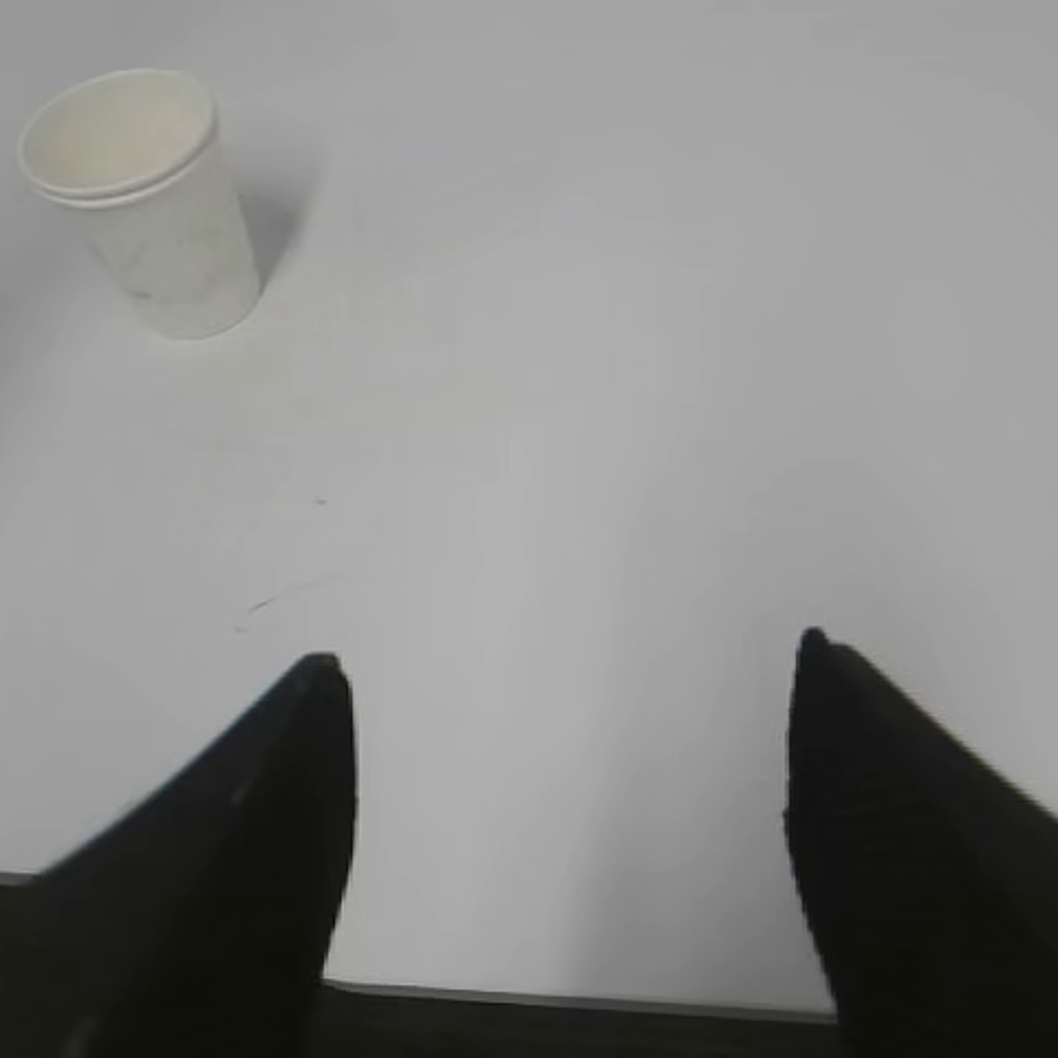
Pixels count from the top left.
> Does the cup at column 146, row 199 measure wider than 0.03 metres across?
Yes.
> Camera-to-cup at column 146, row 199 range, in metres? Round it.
0.40
